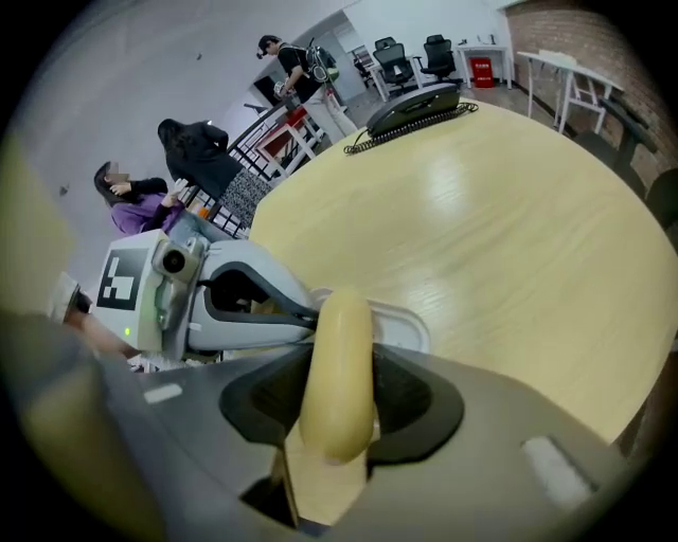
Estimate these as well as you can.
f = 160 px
(1) In terms of distance to the camera, which is greater: the spot at pixel x=237, y=253 or the spot at pixel x=342, y=205?
Solution: The spot at pixel x=342, y=205
(2) What distance is the white soap dish from the camera at?
Solution: ~11.5 cm
